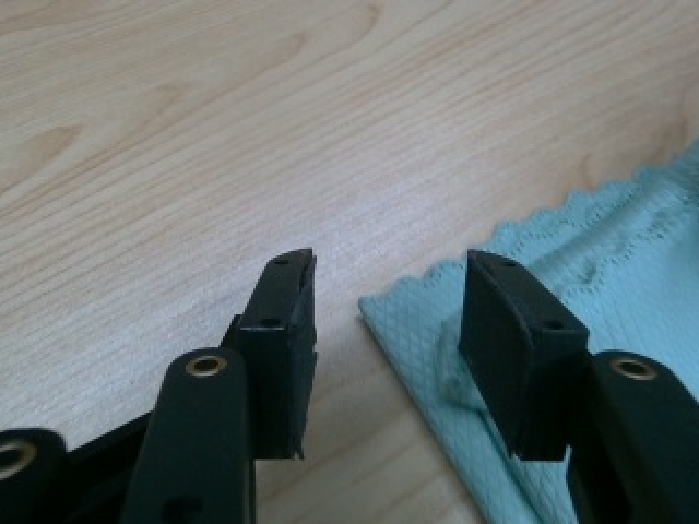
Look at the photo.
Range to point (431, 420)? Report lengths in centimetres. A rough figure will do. 11 centimetres
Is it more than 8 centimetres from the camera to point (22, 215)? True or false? true
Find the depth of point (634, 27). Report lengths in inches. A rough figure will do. 8 inches
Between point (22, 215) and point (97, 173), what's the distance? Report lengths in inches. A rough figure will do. 1 inch
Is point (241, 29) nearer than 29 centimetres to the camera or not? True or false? true
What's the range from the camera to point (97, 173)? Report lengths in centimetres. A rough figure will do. 14 centimetres
